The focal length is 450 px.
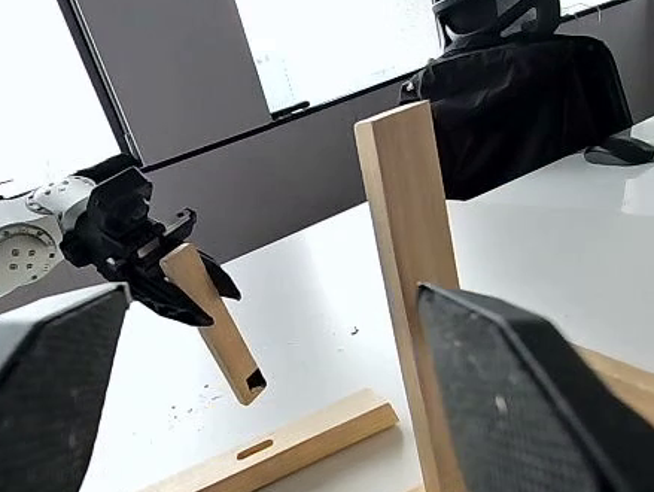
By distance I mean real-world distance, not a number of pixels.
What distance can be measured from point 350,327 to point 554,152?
0.636m

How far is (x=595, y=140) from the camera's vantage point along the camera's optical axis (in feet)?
3.033

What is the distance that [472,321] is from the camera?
0.079 metres

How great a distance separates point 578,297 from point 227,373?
0.338 m

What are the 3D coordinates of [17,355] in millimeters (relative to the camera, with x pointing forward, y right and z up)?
(63, -46, -16)

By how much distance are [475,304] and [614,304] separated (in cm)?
41.4

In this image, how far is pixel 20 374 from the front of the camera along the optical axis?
0.062m

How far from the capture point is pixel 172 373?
0.527m

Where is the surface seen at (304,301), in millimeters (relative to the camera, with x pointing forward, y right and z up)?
(614, -31, -77)

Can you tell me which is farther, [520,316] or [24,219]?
[24,219]

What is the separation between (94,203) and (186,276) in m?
0.076

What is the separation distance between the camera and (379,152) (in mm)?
235

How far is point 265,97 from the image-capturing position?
1.502 meters

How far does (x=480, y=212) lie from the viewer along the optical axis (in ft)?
2.451

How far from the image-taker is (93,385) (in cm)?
8.1

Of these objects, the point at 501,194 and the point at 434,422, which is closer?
the point at 434,422

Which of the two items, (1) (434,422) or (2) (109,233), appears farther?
(2) (109,233)

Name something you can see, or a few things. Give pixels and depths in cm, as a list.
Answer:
- black high-backed office chair (517, 55): 91.2 cm
